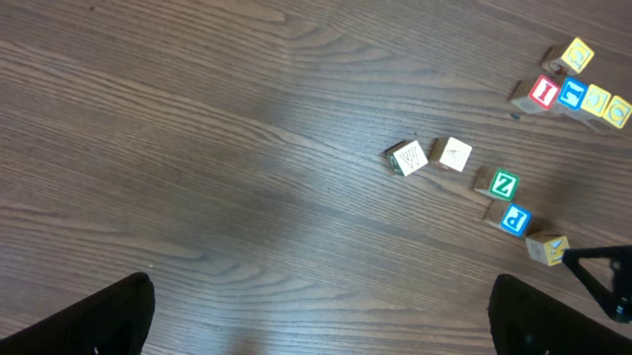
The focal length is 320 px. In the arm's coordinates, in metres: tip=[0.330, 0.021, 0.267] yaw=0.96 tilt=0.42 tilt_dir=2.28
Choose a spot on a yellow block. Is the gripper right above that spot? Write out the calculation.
Yellow block: at (578, 55)
Going straight down, the gripper lands at: (289, 194)
Offset right in the image ≈ 0.323 m
Offset up in the image ≈ 0.160 m
Image right, in the arm's axes = (cos(yaw), sin(yaw)) = (cos(0.96), sin(0.96)) = (0.574, 0.819)
Image up, in the arm's axes = (-sin(yaw), cos(yaw)) = (-0.819, 0.574)
Move = offset right · image right + offset up · image up = 0.323 · (0.574, 0.819) + 0.160 · (-0.819, 0.574) = (0.054, 0.356) m
Target = tip + move = (0.330, 0.021) + (0.054, 0.356) = (0.384, 0.377) m
Length of the move = √(0.054² + 0.356²) = 0.360 m
Lined up (within 0.02 m)? 0.360 ≥ 0.02, so no
